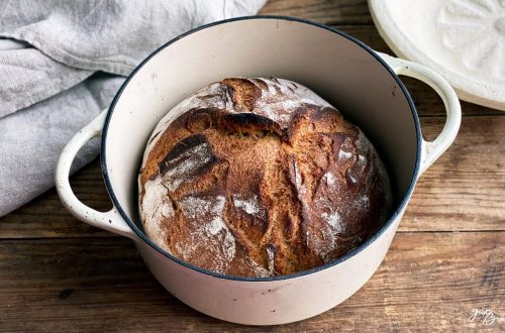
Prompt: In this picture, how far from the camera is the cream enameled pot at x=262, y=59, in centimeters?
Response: 82

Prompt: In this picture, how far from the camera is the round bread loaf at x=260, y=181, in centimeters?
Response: 71

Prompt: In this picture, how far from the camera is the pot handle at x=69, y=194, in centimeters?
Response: 68

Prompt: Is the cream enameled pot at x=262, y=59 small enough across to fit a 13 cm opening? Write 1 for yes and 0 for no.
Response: 0

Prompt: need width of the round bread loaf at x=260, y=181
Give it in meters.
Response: 0.19

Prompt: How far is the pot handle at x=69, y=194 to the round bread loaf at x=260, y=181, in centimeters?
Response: 14

